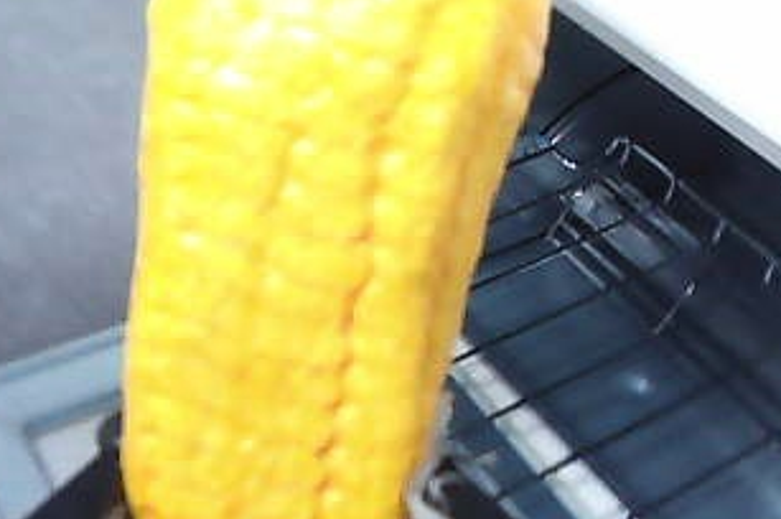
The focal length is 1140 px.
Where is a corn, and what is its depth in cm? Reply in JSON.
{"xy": [349, 1], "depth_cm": 9.4}
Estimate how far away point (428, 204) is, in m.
0.100
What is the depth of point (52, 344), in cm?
46.2
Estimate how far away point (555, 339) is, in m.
0.445
